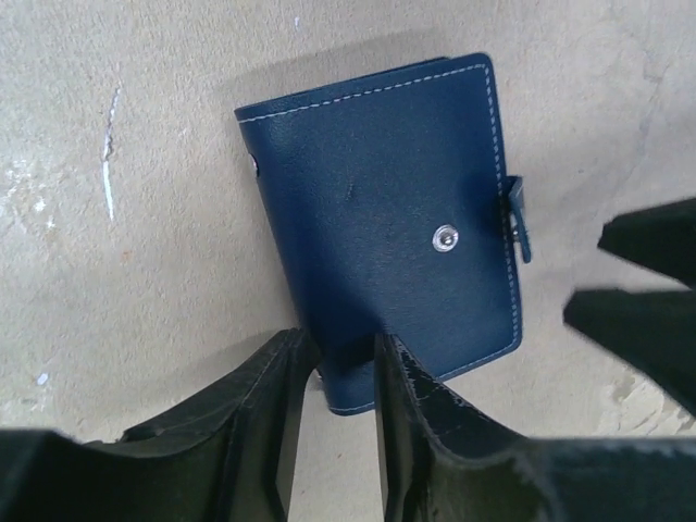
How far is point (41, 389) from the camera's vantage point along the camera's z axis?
0.460 feet

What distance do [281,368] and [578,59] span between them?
15.7 centimetres

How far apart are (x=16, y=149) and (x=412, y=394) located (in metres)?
0.117

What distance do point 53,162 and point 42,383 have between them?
0.065 meters

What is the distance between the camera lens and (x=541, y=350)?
207 millimetres

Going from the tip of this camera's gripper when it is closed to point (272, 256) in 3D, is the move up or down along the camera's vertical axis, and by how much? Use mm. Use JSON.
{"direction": "up", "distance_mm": 27}

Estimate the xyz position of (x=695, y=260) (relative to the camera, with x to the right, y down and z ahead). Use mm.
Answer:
(108, 0, 140)

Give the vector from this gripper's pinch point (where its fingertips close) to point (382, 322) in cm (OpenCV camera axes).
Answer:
(1.4, -0.5, 0.6)

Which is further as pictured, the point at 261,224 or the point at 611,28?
the point at 611,28

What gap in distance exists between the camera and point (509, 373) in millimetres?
204

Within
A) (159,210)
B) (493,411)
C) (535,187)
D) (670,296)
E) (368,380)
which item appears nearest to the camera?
(670,296)

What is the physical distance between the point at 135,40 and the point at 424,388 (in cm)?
11.5

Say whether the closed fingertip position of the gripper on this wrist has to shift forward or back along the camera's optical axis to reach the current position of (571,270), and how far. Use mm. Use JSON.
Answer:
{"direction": "forward", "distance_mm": 52}

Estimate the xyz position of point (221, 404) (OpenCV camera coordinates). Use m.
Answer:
(-0.023, 0.026, 0.087)

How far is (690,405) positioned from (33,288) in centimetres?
18.5

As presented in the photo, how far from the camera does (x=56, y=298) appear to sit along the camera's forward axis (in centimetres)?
13.5

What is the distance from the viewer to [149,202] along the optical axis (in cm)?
13.6

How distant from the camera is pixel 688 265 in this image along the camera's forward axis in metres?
0.142

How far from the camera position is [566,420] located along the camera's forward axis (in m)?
0.226

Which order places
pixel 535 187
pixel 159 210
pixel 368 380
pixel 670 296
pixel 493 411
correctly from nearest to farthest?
pixel 670 296 < pixel 159 210 < pixel 368 380 < pixel 535 187 < pixel 493 411

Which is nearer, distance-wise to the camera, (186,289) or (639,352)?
(639,352)

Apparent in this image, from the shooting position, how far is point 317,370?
0.527ft

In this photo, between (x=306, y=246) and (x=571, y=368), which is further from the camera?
(x=571, y=368)

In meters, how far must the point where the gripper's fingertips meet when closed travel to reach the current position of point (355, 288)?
0.018

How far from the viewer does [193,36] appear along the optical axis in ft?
0.423

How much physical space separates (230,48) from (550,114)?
118 millimetres

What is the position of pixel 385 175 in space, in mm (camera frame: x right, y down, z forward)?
(11, -26, 142)
